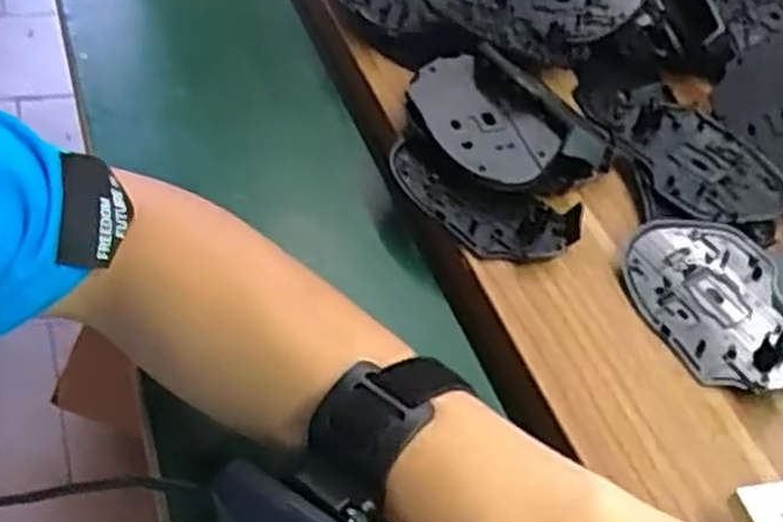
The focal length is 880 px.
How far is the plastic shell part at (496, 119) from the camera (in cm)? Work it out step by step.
Opposite edges: (423, 66), (571, 185)
Actual span ≈ 11.3 cm
Span in pixels = √((571 − 423)² + (185 − 66)²) = 190 px
Depth = focal length × actual span ÷ span in pixels = 880 × 11.3 ÷ 190 = 52.3 cm
